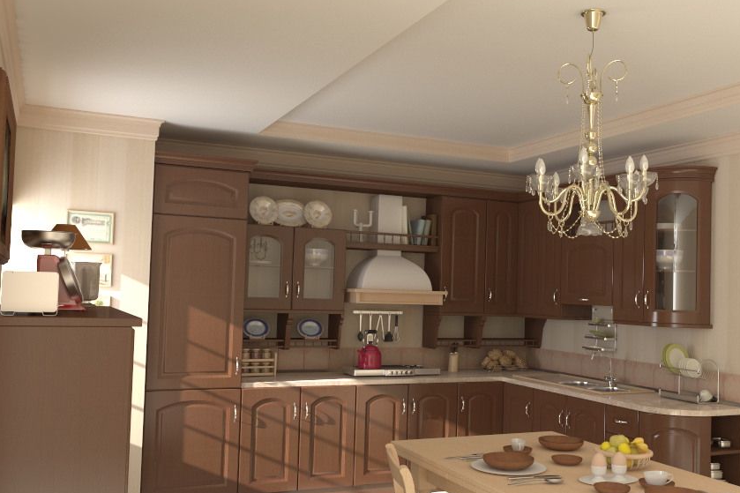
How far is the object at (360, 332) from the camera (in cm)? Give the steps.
Edges: (359, 310), (360, 341)
Actual span ~ 24.0 cm
Apparent span = sqrt((360 - 359)**2 + (341 - 310)**2) = 31 px
Focal length ~ 780 px
Depth = focal length * actual span / apparent span = 780 * 24.0 / 31 = 603.9 cm
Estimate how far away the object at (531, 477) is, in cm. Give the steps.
Edges: (507, 478), (562, 477)
Actual span ~ 20.7 cm
Apparent span = sqrt((562 - 507)**2 + (478 - 477)**2) = 55 px
Depth = focal length * actual span / apparent span = 780 * 20.7 / 55 = 293.6 cm
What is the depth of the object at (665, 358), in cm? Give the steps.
Edges: (670, 343), (671, 372)
Actual span ~ 19.0 cm
Apparent span = sqrt((671 - 670)**2 + (372 - 343)**2) = 29 px
Depth = focal length * actual span / apparent span = 780 * 19.0 / 29 = 511.0 cm
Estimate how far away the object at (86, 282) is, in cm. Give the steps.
Edges: (87, 261), (87, 302)
Actual span ~ 20.5 cm
Apparent span = 302 - 261 = 41 px
Depth = focal length * actual span / apparent span = 780 * 20.5 / 41 = 390.0 cm
